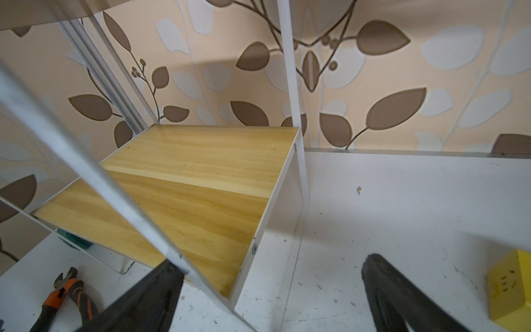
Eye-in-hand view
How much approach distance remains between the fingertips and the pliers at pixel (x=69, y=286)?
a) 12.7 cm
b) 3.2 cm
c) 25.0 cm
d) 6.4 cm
a) 12.7 cm

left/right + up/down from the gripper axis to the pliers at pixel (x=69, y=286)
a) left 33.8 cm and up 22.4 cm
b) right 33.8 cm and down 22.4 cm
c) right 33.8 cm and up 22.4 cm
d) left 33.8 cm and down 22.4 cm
d) left 33.8 cm and down 22.4 cm

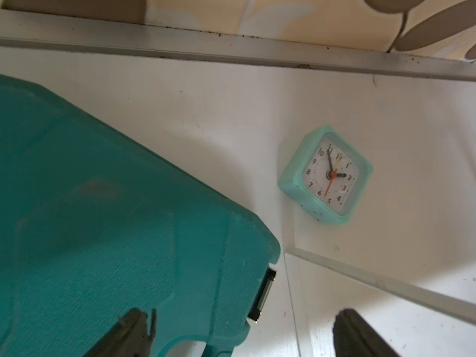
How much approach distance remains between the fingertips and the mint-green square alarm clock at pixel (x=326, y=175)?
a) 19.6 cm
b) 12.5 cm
b) 12.5 cm

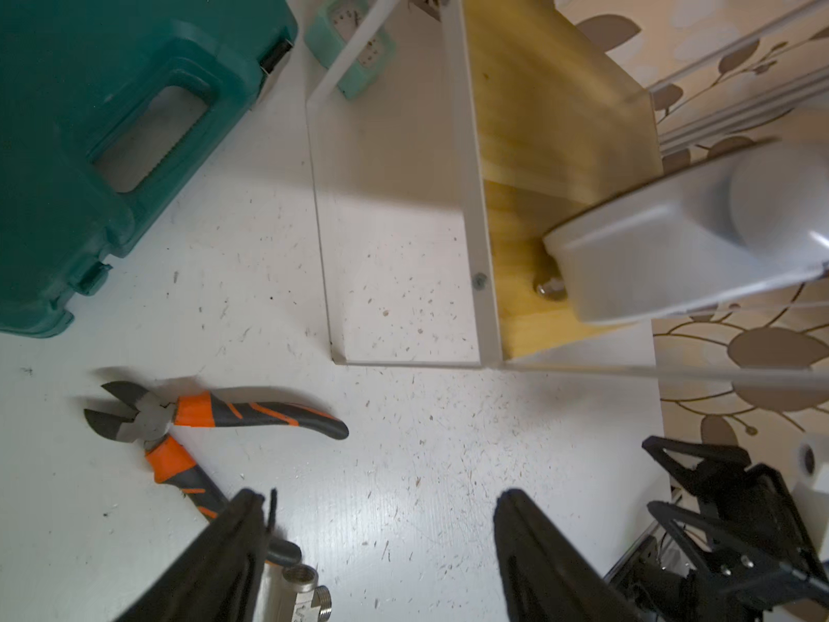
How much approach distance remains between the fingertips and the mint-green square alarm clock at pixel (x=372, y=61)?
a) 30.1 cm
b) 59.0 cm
a) 30.1 cm

